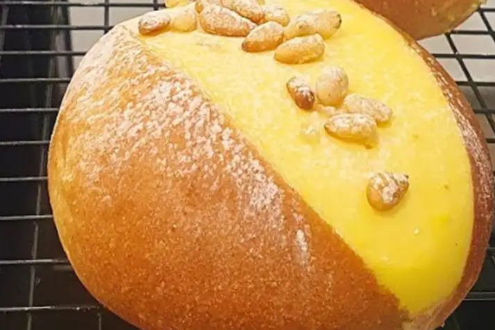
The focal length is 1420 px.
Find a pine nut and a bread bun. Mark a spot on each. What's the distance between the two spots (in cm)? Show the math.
Pine nut: at (353, 128), depth ≈ 32.6 cm
Bread bun: at (269, 184), depth ≈ 31.9 cm
Gap across the image ≈ 2.3 cm
Depth gap = 32.6 − 31.9 = 0.7 cm
Total distance = √(gap across the image² + depth gap²) = √(2.3² + 0.7²) = 2.4 cm
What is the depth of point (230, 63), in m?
0.344
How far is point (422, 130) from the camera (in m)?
0.338
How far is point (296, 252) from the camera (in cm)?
31.8
